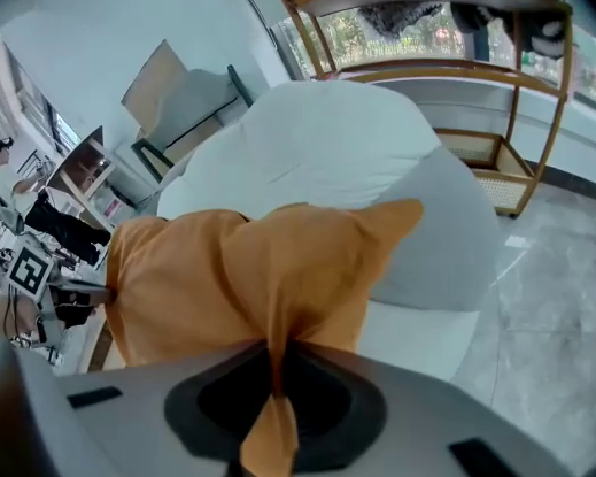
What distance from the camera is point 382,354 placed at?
0.221 metres

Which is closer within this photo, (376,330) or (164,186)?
(376,330)

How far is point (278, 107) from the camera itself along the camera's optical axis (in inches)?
15.03

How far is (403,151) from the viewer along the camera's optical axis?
11.13 inches

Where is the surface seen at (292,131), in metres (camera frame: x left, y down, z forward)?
(0.010, -0.254, 0.386)

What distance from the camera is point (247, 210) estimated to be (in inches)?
20.76

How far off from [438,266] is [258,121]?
50.4 cm

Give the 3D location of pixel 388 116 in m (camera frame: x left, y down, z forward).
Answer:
(-0.173, -0.231, 0.282)

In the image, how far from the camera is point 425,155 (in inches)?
10.44

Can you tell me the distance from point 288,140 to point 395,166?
245 mm

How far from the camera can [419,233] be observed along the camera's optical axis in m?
0.256

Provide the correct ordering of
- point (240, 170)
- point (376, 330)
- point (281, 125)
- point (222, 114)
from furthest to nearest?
point (222, 114) > point (240, 170) > point (281, 125) > point (376, 330)

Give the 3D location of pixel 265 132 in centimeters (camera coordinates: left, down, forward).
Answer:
(7.8, -27.7, 41.8)

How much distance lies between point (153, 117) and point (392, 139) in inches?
51.93

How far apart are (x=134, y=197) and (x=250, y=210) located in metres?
2.038

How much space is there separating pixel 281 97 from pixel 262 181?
22.6 cm

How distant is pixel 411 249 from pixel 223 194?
0.502m

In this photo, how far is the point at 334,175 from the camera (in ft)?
1.208

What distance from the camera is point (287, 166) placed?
1.395 ft

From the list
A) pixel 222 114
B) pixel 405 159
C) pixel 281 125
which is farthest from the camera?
pixel 222 114

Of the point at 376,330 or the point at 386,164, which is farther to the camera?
the point at 386,164

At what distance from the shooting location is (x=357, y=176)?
1.116ft

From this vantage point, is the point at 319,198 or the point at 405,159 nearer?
the point at 405,159
